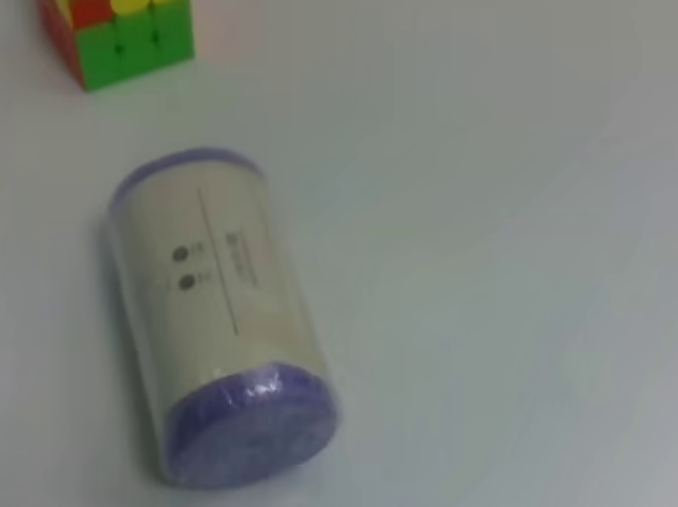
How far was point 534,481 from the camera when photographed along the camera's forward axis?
0.401m

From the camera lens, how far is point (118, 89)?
0.521 meters

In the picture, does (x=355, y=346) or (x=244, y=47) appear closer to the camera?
(x=355, y=346)

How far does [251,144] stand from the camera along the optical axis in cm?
50.3

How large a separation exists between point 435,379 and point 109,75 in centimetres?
21.4

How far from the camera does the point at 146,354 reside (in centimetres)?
40.1

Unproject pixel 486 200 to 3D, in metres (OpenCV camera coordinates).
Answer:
(0.066, -0.024, 0.491)

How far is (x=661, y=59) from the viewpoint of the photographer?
0.559 m

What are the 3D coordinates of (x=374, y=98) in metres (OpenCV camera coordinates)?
(0.017, -0.073, 0.528)

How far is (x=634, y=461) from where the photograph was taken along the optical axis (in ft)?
1.343

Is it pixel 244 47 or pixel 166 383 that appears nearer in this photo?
pixel 166 383

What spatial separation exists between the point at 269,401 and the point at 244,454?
0.025 m

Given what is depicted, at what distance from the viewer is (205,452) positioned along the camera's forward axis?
37.6cm

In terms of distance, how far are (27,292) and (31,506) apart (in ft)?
0.313

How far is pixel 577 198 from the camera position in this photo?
49.5 cm

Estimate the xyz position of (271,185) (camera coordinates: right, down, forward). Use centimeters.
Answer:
(-3.0, -3.0, 48.8)

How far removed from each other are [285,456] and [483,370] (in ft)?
0.298

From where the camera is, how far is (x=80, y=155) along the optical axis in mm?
493

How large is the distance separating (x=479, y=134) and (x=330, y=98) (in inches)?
2.86

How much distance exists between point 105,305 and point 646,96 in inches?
11.07

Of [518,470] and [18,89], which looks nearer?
[518,470]
